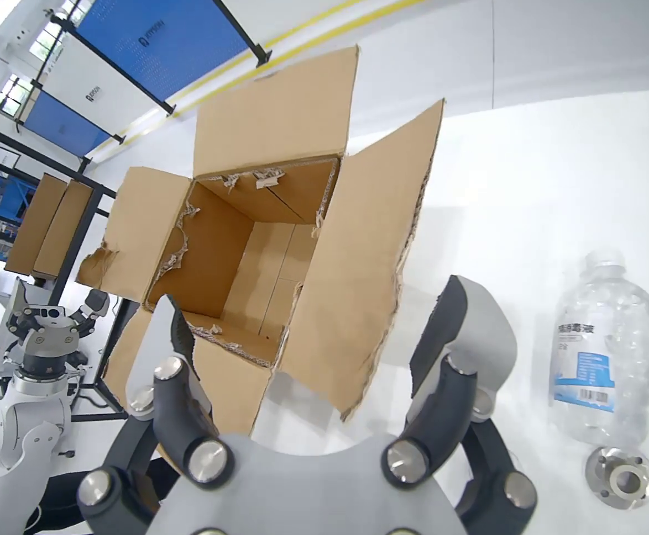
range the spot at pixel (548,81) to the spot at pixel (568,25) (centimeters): 33
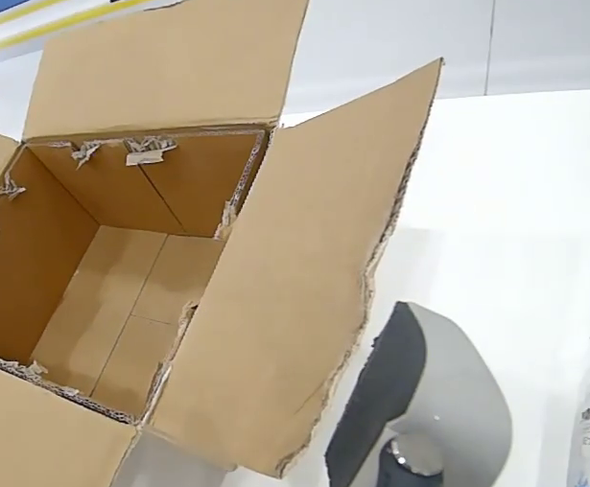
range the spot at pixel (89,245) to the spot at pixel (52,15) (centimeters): 239
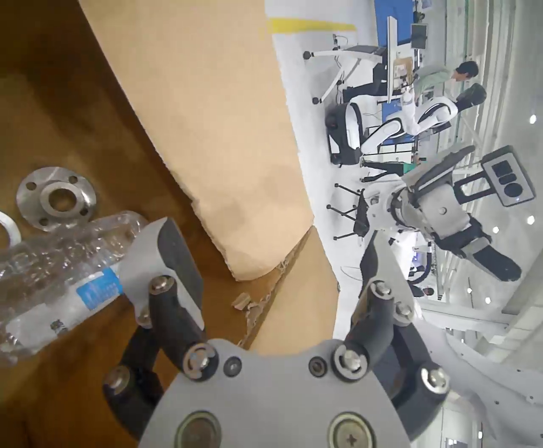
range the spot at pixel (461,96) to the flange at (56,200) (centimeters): 285
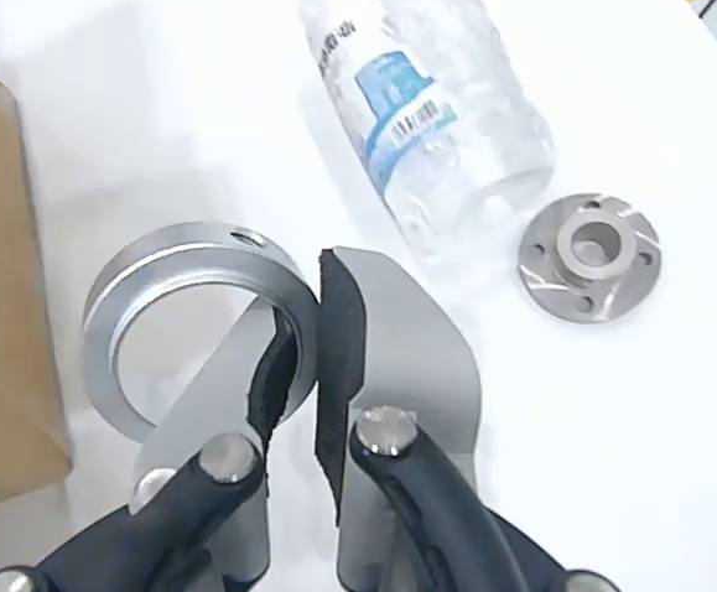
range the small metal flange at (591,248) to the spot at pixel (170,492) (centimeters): 22
